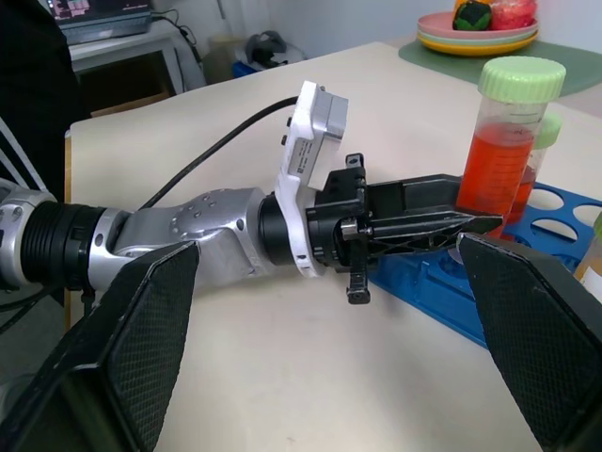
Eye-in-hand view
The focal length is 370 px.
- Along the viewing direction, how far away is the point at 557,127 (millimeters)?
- About 212mm.
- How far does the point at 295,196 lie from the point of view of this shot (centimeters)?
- About 20cm.
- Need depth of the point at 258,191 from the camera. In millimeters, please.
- About 241mm.
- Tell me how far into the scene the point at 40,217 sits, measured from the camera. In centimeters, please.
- About 23cm.
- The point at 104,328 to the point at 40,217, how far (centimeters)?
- About 22cm.
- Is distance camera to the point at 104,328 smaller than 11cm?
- Yes.
